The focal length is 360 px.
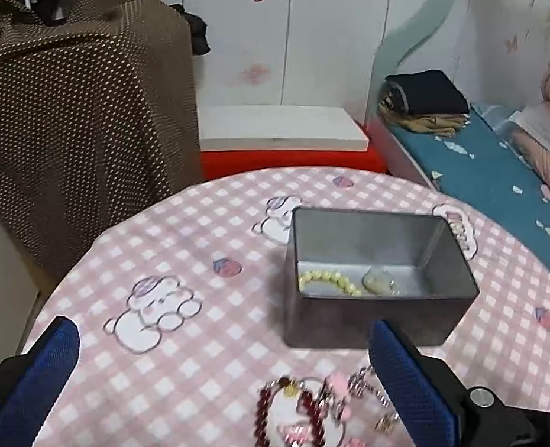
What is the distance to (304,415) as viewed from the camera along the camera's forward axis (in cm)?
22.9

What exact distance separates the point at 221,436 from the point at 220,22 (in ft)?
4.341

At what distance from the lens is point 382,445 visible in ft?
0.697

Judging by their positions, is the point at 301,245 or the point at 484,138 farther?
the point at 484,138

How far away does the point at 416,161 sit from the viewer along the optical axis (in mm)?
1133

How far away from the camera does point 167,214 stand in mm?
381

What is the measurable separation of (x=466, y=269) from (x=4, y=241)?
1.026m

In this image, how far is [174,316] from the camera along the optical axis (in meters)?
0.283

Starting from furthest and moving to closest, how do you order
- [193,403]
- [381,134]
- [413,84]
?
1. [381,134]
2. [413,84]
3. [193,403]

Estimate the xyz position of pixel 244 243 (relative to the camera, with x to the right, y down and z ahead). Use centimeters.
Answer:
(-3.0, 2.0, 35.8)

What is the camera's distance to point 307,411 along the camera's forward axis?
23.2 cm

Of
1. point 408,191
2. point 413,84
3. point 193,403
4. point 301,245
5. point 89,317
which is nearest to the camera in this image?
point 193,403

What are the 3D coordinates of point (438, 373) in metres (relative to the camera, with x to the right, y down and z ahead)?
(0.044, 0.039, 0.083)

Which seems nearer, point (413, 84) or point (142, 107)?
point (142, 107)

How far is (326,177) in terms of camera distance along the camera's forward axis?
1.505 feet

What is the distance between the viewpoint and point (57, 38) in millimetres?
519

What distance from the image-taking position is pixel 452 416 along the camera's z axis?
0.221ft

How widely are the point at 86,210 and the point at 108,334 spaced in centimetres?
55.8

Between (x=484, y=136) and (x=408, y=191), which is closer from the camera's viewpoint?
(x=408, y=191)

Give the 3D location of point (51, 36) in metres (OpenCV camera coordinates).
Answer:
(-0.405, -0.353, 0.517)

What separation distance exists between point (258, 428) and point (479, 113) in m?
1.718

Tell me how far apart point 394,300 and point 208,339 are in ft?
0.468

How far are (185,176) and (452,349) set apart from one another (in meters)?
0.807
